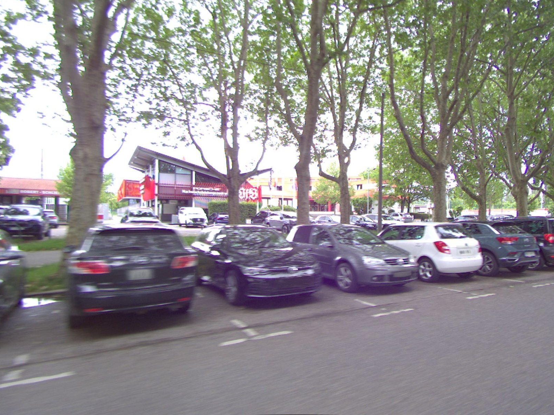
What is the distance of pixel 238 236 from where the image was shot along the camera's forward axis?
30.5ft

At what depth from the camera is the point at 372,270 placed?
6835 mm

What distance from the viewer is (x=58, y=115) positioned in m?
20.5

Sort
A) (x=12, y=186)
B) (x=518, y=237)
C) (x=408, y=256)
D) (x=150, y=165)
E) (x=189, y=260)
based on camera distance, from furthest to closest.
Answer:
(x=150, y=165), (x=12, y=186), (x=518, y=237), (x=408, y=256), (x=189, y=260)

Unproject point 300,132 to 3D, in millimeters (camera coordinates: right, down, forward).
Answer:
(801, -2479, 11700)

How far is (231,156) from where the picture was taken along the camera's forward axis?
1815 cm

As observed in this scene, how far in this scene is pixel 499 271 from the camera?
9.39 metres

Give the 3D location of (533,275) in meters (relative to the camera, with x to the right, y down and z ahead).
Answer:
(6.90, 1.76, 8.75)

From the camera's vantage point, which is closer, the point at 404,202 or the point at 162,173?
the point at 162,173

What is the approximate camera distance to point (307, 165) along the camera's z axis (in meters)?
11.7

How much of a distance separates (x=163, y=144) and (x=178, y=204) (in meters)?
20.5

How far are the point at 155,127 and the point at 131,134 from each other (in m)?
5.45

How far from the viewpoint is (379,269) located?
6.82 meters

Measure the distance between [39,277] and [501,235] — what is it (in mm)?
11597

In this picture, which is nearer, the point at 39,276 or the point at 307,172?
the point at 39,276

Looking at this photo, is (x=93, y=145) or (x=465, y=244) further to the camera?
(x=93, y=145)

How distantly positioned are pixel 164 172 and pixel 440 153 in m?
31.1

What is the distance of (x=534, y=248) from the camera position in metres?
9.09

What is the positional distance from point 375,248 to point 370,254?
26 cm

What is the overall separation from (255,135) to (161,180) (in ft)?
54.9

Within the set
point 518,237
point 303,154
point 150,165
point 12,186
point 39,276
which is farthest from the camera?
point 150,165

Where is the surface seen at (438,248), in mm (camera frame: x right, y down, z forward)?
(3932, 956, 8070)

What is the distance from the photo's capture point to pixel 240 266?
612 centimetres
